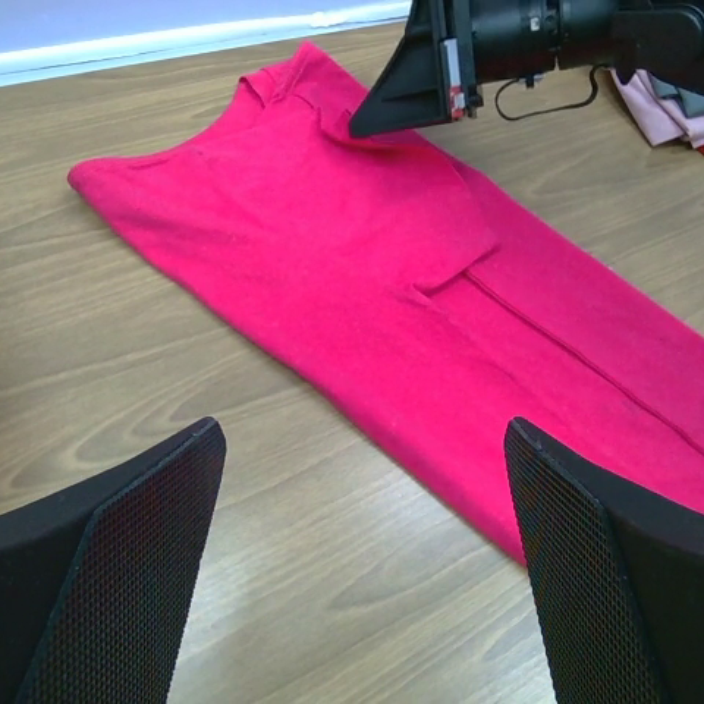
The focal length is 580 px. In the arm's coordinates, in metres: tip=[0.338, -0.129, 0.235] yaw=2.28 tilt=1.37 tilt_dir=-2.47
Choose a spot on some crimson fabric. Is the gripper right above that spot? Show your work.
Crimson fabric: pixel (370, 260)
Where the gripper would land: (308, 562)
Offset right in the image ~ 0.032 m
Offset up in the image ~ 0.212 m
Image right, in the arm's axes = (cos(yaw), sin(yaw)) = (cos(2.28), sin(2.28)) = (-0.651, 0.759)
Image up, in the arm's axes = (-sin(yaw), cos(yaw)) = (-0.759, -0.651)
Move = offset right * image right + offset up * image up = 0.032 * (-0.651, 0.759) + 0.212 * (-0.759, -0.651) = (-0.182, -0.114) m
Goal = tip + move = (0.338, -0.129) + (-0.182, -0.114) = (0.156, -0.243) m
Distance to move = sqrt((-0.182)**2 + (-0.114)**2) = 0.215 m
Lined up (within 0.02 m)? 0.215 >= 0.02, so no
